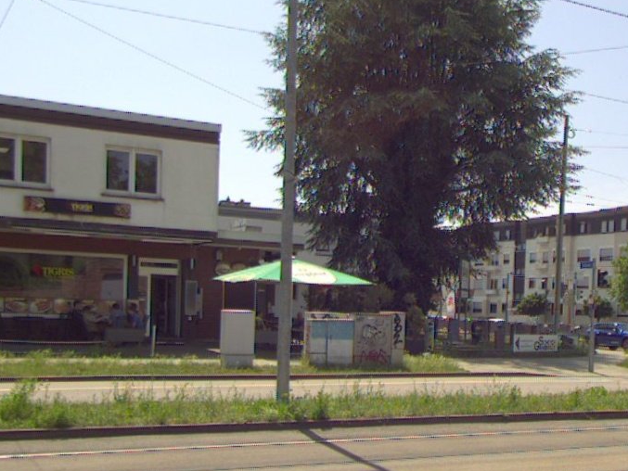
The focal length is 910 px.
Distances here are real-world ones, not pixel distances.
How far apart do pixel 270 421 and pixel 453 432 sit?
2.30 metres

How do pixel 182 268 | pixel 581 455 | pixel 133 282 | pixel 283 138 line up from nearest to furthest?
pixel 581 455
pixel 283 138
pixel 182 268
pixel 133 282

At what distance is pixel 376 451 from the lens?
31.0ft

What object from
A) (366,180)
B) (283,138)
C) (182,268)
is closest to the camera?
(283,138)

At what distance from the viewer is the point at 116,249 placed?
3029 cm

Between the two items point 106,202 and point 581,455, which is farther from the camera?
point 106,202

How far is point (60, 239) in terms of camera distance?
1164 inches

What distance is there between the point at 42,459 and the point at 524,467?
15.1ft

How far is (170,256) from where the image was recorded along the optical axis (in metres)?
32.2

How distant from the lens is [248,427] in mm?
10726

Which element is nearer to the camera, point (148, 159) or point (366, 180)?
point (148, 159)

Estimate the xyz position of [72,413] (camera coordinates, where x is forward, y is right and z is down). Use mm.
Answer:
(10560, -2748, 1975)

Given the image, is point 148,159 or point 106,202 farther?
point 148,159

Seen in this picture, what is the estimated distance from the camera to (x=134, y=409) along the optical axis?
1109 centimetres

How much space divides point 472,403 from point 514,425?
118cm

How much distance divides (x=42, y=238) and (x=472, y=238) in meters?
21.0

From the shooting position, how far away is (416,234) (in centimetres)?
3986

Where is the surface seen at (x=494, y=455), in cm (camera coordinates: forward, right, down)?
(922, 189, 220)

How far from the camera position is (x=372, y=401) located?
12.4 meters

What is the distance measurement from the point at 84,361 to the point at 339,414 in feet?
36.2

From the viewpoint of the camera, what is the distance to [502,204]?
40.9 m

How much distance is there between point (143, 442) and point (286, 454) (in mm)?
1661

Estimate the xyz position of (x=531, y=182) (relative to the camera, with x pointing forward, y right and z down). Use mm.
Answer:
(40338, 9664, -2268)
